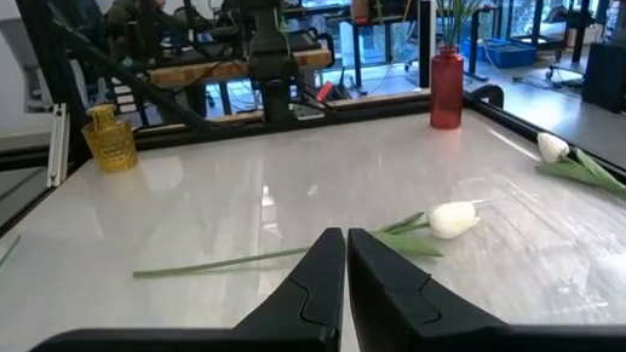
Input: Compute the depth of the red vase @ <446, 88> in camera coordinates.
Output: 25.0 inches.
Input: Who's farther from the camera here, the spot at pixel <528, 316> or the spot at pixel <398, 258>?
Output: The spot at pixel <528, 316>.
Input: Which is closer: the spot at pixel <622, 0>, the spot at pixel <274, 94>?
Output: The spot at pixel <274, 94>.
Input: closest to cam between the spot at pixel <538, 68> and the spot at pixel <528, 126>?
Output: The spot at pixel <528, 126>.
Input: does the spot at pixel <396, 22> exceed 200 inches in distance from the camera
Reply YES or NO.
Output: NO.
